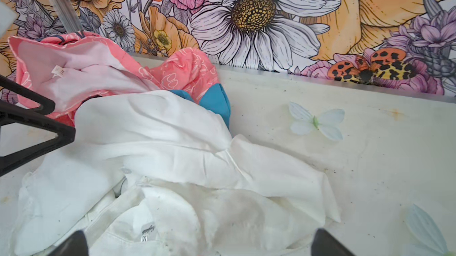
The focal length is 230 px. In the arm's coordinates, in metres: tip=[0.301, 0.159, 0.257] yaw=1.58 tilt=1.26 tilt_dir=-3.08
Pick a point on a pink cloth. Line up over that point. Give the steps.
Pink cloth: pixel (103, 71)
Where the gripper would land: below the picture
Error right in the picture: about -0.202 m
Error up in the picture: about 0.336 m
Picture right, in the arm's axes = (cos(yaw), sin(yaw)) = (cos(1.58), sin(1.58)) = (-0.009, 1.000)
Picture up, in the arm's axes = (-sin(yaw), cos(yaw)) = (-1.000, -0.009)
Move = error right * picture right + error up * picture up = -0.202 * (-0.009, 1.000) + 0.336 * (-1.000, -0.009) = (-0.334, -0.205) m
Goal = tip + move = (0.301, 0.159) + (-0.334, -0.205) = (-0.033, -0.046) m
Distance to move = sqrt((-0.334)^2 + (-0.205)^2) = 0.392 m
Lined up to begin with (within 0.02 m)? 0.392 >= 0.02, so no
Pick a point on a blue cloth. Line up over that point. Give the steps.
Blue cloth: pixel (215, 102)
Where the gripper would land: below the picture
Error right in the picture: about 0.007 m
Error up in the picture: about 0.266 m
Picture right, in the arm's axes = (cos(yaw), sin(yaw)) = (cos(1.58), sin(1.58)) = (-0.009, 1.000)
Picture up, in the arm's axes = (-sin(yaw), cos(yaw)) = (-1.000, -0.009)
Move = error right * picture right + error up * picture up = 0.007 * (-0.009, 1.000) + 0.266 * (-1.000, -0.009) = (-0.266, 0.005) m
Goal = tip + move = (0.301, 0.159) + (-0.266, 0.005) = (0.035, 0.164) m
Distance to move = sqrt((-0.266)^2 + 0.005^2) = 0.266 m
Lined up to begin with (within 0.02 m)? 0.266 >= 0.02, so no
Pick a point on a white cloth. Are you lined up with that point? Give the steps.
White cloth: pixel (217, 193)
Where the gripper would land: below the picture
Error right in the picture: about 0.000 m
Error up in the picture: about 0.099 m
Picture right, in the arm's axes = (cos(yaw), sin(yaw)) = (cos(1.58), sin(1.58)) = (-0.009, 1.000)
Picture up, in the arm's axes = (-sin(yaw), cos(yaw)) = (-1.000, -0.009)
Move = error right * picture right + error up * picture up = 0.000 * (-0.009, 1.000) + 0.099 * (-1.000, -0.009) = (-0.099, -0.001) m
Goal = tip + move = (0.301, 0.159) + (-0.099, -0.001) = (0.202, 0.158) m
Distance to move = sqrt((-0.099)^2 + (-0.001)^2) = 0.099 m
Lined up (within 0.02 m)? 0.099 >= 0.02, so no
